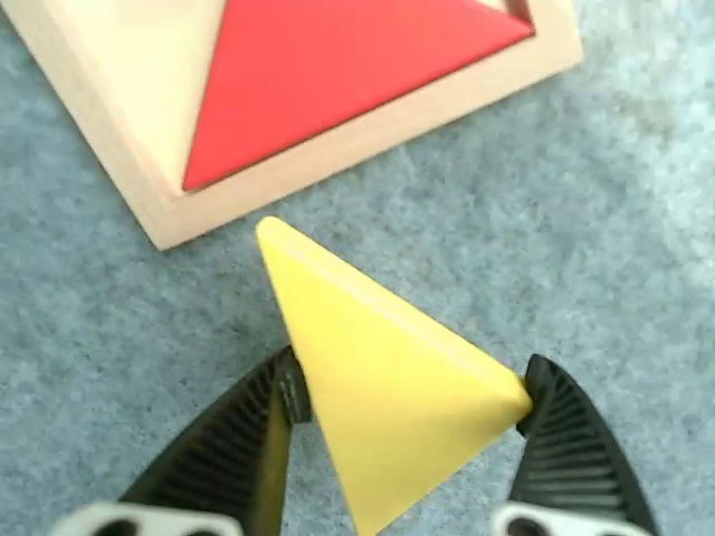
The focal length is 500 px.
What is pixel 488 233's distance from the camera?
0.14m

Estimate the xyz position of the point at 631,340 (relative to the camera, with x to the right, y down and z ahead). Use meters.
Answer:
(0.082, 0.022, 0.158)

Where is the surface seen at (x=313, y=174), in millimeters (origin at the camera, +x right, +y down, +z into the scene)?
(-15, -24, 130)

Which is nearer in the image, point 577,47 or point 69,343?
point 577,47

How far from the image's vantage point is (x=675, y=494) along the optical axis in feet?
0.59

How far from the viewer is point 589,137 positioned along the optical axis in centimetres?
13.6

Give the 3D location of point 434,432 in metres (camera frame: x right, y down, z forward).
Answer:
(0.014, 0.037, 0.112)

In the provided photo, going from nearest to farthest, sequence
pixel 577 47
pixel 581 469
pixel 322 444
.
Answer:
pixel 581 469, pixel 577 47, pixel 322 444

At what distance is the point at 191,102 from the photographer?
0.13 metres

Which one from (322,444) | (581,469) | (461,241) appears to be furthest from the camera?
(322,444)

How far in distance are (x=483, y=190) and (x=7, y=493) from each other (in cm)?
19.1

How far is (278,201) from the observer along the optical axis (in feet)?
0.46

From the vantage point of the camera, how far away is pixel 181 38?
12.4 cm

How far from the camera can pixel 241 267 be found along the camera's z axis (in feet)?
0.49

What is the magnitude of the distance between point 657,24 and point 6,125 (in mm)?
170

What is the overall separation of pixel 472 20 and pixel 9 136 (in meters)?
0.12

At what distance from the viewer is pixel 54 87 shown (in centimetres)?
12.2

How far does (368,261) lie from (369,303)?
4.6cm

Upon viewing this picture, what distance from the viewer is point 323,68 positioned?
0.12 m

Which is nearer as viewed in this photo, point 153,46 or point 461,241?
point 153,46

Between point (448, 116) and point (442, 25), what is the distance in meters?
0.02

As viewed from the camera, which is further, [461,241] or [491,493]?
[491,493]
